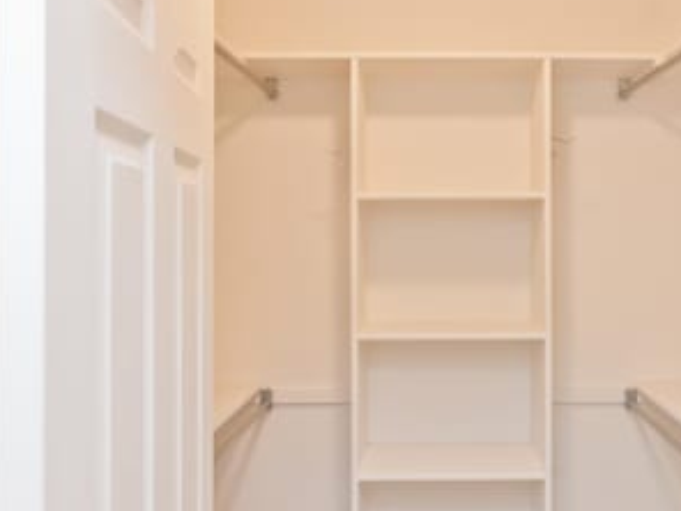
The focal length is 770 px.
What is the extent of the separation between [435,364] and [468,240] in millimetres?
420

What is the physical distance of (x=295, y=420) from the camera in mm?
2567

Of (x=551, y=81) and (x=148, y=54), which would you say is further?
(x=551, y=81)

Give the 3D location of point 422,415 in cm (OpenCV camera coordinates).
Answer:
(27, 52, 254)

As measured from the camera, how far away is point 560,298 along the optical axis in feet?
8.20

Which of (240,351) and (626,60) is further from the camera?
(240,351)

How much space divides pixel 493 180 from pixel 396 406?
0.80 metres

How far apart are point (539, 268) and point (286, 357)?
2.86ft

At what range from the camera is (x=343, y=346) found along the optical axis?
8.39 feet

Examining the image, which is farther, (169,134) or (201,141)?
(201,141)

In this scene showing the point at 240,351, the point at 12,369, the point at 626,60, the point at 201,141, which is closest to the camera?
the point at 12,369

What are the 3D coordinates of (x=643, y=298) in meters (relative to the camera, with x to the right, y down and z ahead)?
(1.00, 0.14, 2.47)

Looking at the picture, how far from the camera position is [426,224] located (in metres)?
2.52

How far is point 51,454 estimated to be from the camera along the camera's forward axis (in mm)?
649

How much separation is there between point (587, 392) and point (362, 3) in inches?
58.0

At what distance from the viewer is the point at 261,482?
2570mm

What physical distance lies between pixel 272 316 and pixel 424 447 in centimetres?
65

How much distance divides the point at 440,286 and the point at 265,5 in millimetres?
1077

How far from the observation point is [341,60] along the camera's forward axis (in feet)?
7.42

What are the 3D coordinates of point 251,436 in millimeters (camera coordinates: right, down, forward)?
(-275, 580, 2564)

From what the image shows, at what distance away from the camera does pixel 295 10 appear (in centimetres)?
253

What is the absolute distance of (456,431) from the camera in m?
2.52

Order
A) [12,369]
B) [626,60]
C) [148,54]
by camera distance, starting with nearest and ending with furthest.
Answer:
[12,369]
[148,54]
[626,60]
